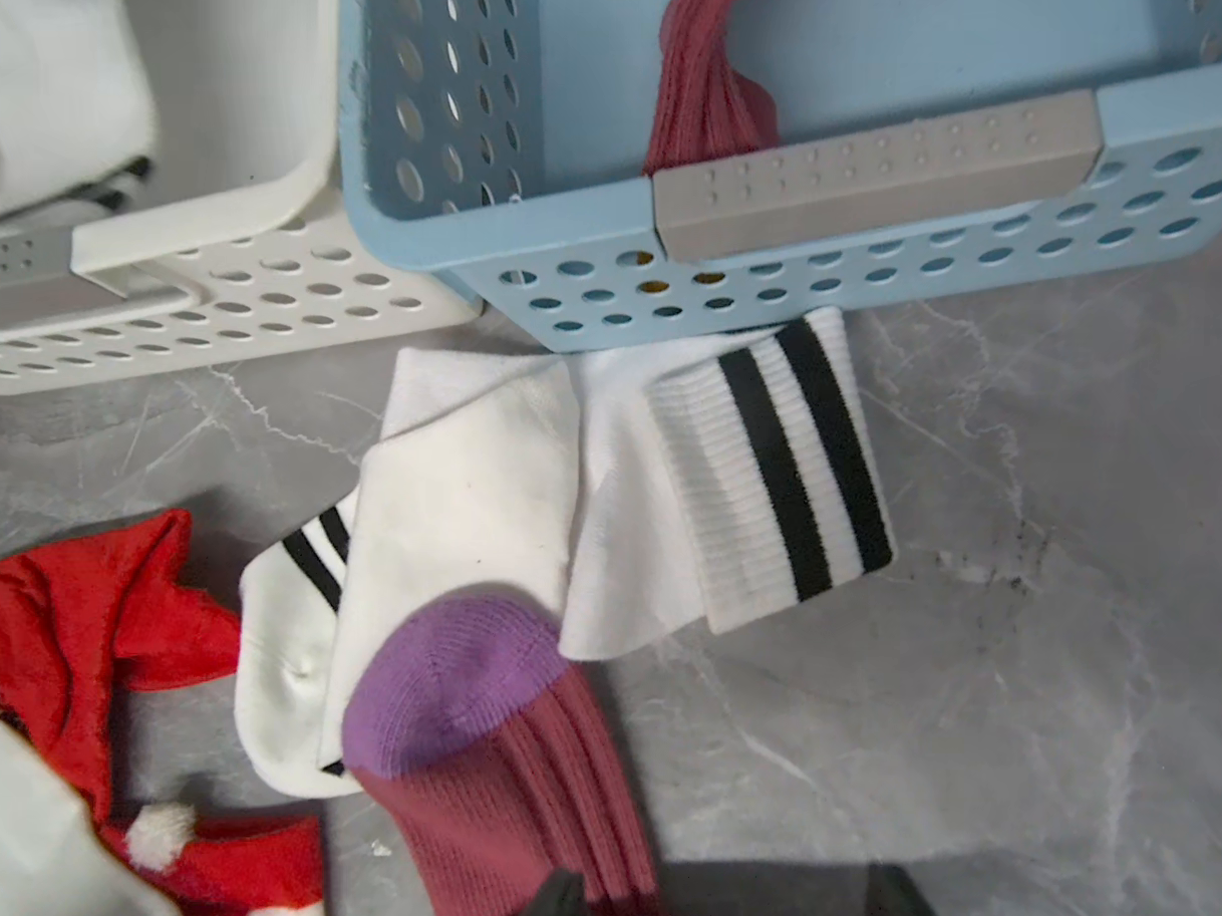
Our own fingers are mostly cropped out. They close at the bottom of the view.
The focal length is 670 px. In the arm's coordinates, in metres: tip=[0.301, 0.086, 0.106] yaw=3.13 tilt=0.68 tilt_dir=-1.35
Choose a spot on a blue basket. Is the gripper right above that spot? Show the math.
Blue basket: at (1153, 32)
Where the gripper would land: (774, 785)
Error right in the image ≈ 0.115 m
Error up in the image ≈ 0.202 m
Image right, in the arm's axes = (cos(yaw), sin(yaw)) = (cos(3.13), sin(3.13)) = (-1.000, 0.012)
Image up, in the arm's axes = (-sin(yaw), cos(yaw)) = (-0.012, -1.000)
Move = error right * image right + error up * image up = 0.115 * (-1.000, 0.012) + 0.202 * (-0.012, -1.000) = (-0.117, -0.201) m
Target = tip + move = (0.301, 0.086) + (-0.117, -0.201) = (0.184, -0.115) m
Length of the move = sqrt((-0.117)^2 + (-0.201)^2) = 0.233 m
Lined up (within 0.02 m)? 0.233 >= 0.02, so no
